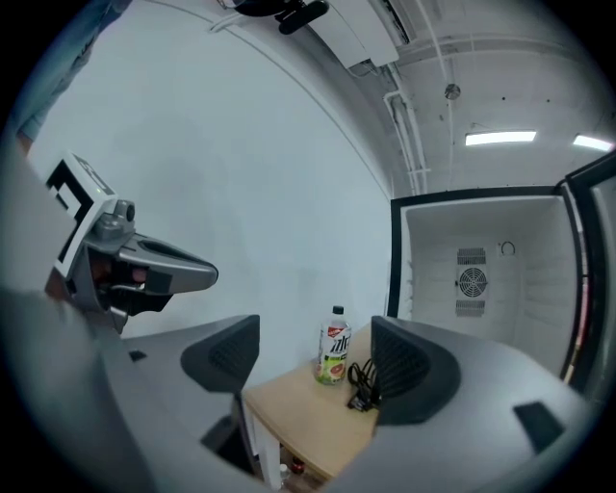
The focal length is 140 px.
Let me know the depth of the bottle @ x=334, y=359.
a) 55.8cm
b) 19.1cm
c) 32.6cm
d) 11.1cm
c) 32.6cm
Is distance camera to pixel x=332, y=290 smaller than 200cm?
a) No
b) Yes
b) Yes
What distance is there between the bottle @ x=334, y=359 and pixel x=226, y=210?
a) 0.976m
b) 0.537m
b) 0.537m
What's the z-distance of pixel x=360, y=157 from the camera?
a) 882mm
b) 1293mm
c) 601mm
b) 1293mm
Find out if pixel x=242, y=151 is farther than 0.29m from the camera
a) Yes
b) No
a) Yes
